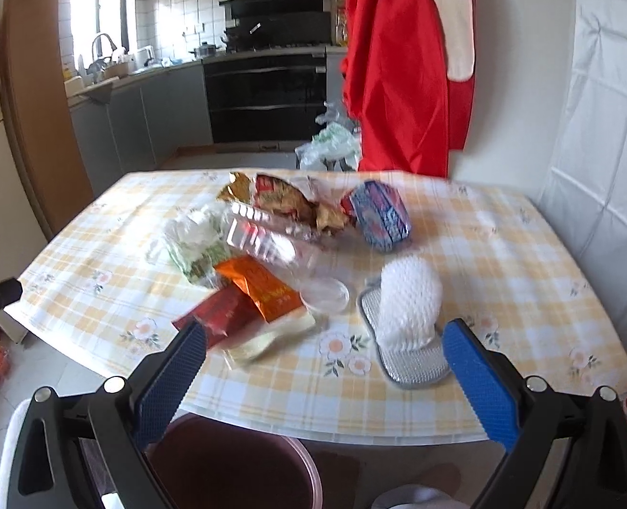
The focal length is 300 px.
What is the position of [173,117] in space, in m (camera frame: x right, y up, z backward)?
(-1.124, 1.070, -1.980)

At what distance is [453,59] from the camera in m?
0.456

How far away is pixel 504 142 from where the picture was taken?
58.0 centimetres

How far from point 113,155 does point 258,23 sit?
151.3cm

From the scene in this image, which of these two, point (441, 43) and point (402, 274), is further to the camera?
point (441, 43)

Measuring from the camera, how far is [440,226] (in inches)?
20.79

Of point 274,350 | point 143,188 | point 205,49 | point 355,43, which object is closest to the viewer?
point 274,350

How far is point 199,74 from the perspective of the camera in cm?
175.0

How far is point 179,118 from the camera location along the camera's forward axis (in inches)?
78.14

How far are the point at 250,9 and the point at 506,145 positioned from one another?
2.288m

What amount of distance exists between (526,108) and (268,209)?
2.134ft

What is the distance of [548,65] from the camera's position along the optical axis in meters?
0.417

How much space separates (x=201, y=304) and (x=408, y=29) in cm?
63.9

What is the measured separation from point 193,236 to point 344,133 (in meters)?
1.090

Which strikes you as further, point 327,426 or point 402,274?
point 402,274

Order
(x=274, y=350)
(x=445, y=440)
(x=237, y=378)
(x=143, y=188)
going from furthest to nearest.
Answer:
1. (x=143, y=188)
2. (x=274, y=350)
3. (x=237, y=378)
4. (x=445, y=440)

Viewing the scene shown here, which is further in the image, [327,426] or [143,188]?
[143,188]

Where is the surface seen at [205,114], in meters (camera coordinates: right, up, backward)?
(-0.834, 1.057, -1.960)

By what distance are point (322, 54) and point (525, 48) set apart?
1536 millimetres

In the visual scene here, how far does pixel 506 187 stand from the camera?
0.654 meters

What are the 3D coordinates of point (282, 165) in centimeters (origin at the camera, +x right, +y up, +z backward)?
(-21.4, 59.6, -192.3)

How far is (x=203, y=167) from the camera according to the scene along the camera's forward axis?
1964mm

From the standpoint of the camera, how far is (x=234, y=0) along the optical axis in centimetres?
165.3
